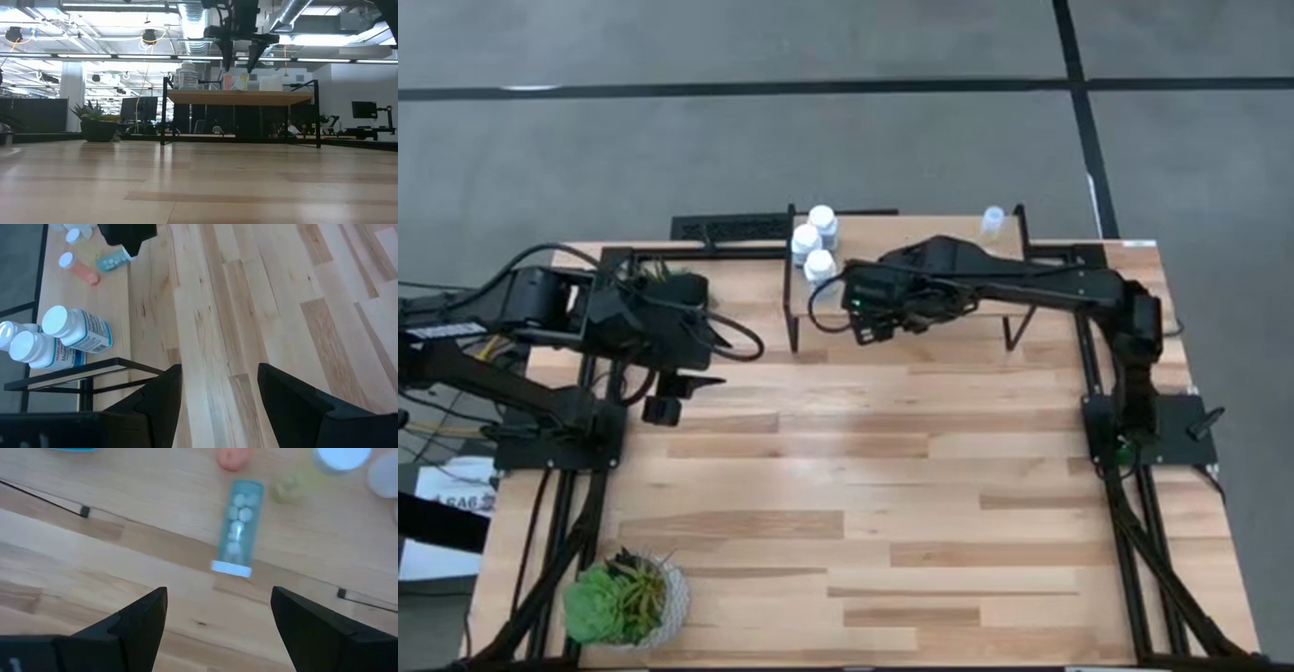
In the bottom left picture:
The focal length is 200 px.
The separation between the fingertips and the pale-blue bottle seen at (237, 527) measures 6 centimetres.
